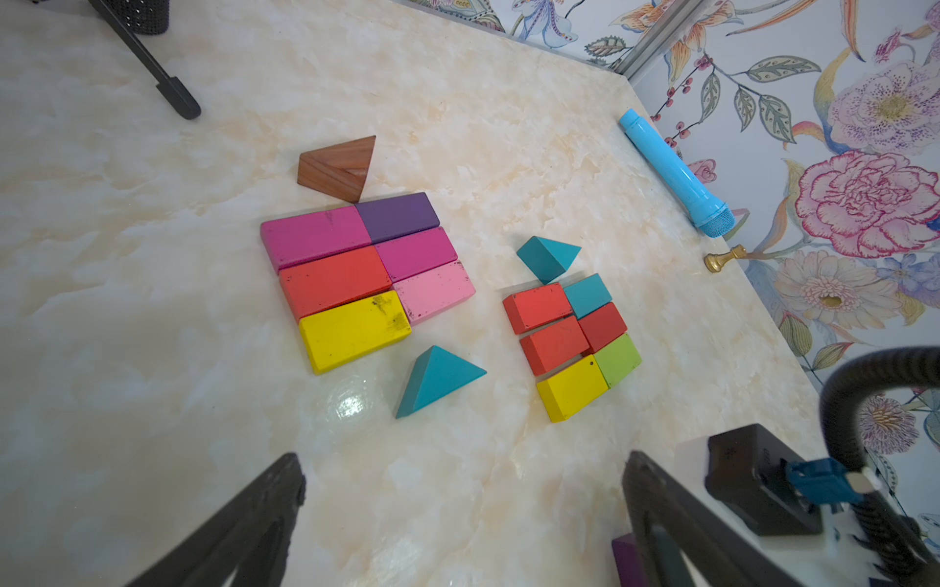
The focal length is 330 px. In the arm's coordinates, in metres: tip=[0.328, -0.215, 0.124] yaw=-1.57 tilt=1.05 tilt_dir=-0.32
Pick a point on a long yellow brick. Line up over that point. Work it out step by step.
Long yellow brick: at (353, 331)
Where the gripper would land: (369, 475)
Gap right in the image: about -0.023 m
Gap up in the image: about 0.071 m
Image right, in the arm's axes = (cos(yaw), sin(yaw)) = (cos(-1.57), sin(-1.57)) = (0.001, -1.000)
Image up, in the arm's axes = (-sin(yaw), cos(yaw)) = (1.000, 0.001)
Move = gap right * image right + gap up * image up = -0.023 * (0.001, -1.000) + 0.071 * (1.000, 0.001) = (0.071, 0.023) m
New position = tip + move = (0.328, -0.215) + (0.071, 0.023) = (0.399, -0.192) m
Distance to move = sqrt(0.071^2 + 0.023^2) = 0.075 m
Lined up before the move (within 0.02 m)? 0.075 >= 0.02, so no
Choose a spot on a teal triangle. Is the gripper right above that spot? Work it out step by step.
Teal triangle: at (436, 377)
Where the gripper would land: (369, 475)
Gap right in the image: about 0.025 m
Gap up in the image: about 0.047 m
Image right, in the arm's axes = (cos(yaw), sin(yaw)) = (cos(-1.57), sin(-1.57)) = (0.001, -1.000)
Image up, in the arm's axes = (-sin(yaw), cos(yaw)) = (1.000, 0.001)
Move = gap right * image right + gap up * image up = 0.025 * (0.001, -1.000) + 0.047 * (1.000, 0.001) = (0.047, -0.025) m
New position = tip + move = (0.328, -0.215) + (0.047, -0.025) = (0.375, -0.240) m
Distance to move = sqrt(0.047^2 + (-0.025)^2) = 0.053 m
Lined up (within 0.02 m)? 0.053 >= 0.02, so no
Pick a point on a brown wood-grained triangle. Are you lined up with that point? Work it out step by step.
Brown wood-grained triangle: at (339, 169)
Where the gripper would land: (369, 475)
Gap right in the image: about -0.050 m
Gap up in the image: about 0.168 m
Image right, in the arm's axes = (cos(yaw), sin(yaw)) = (cos(-1.57), sin(-1.57)) = (0.001, -1.000)
Image up, in the arm's axes = (-sin(yaw), cos(yaw)) = (1.000, 0.001)
Move = gap right * image right + gap up * image up = -0.050 * (0.001, -1.000) + 0.168 * (1.000, 0.001) = (0.168, 0.050) m
New position = tip + move = (0.328, -0.215) + (0.168, 0.050) = (0.496, -0.165) m
Distance to move = sqrt(0.168^2 + 0.050^2) = 0.175 m
Lined up (within 0.02 m)? 0.175 >= 0.02, so no
